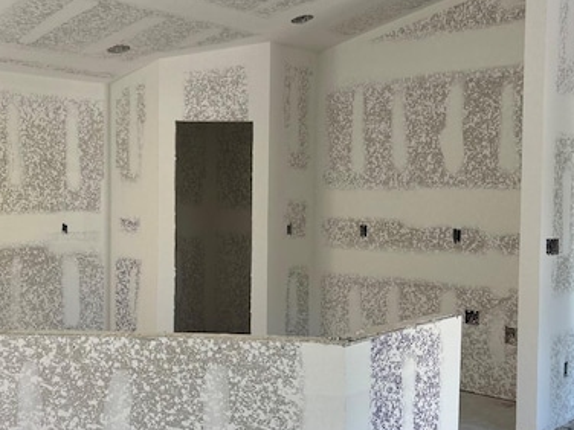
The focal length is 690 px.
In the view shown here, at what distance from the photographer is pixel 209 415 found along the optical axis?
2737 mm

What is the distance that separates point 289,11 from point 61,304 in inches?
120

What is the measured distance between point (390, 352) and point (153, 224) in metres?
3.17

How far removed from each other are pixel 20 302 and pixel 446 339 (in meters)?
3.56

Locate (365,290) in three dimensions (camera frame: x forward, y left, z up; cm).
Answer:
(587, -64, -63)

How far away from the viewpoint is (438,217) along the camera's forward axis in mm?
5497

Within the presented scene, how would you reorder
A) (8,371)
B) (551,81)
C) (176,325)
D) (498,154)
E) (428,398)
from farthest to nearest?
(176,325) > (498,154) > (551,81) > (428,398) > (8,371)

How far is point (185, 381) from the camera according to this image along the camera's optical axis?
2.73 m

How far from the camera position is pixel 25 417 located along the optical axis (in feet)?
8.97

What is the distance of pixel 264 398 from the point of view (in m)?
2.75

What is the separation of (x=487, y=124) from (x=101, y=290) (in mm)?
3478

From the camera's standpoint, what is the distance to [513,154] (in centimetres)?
513

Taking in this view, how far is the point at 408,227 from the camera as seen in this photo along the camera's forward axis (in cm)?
564

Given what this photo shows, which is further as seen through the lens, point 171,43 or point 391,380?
point 171,43

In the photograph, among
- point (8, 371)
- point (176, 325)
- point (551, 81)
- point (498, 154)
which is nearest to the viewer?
point (8, 371)

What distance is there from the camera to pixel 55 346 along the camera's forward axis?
2.73 m

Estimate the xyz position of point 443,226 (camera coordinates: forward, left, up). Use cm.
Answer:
(547, -118, -9)

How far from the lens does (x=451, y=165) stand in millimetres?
5411

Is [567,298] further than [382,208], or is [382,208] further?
[382,208]

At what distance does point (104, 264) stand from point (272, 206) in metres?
1.66

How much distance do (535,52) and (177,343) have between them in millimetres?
2879

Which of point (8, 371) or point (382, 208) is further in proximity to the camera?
point (382, 208)

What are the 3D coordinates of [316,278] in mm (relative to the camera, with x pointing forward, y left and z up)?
(6132, -251, -554)
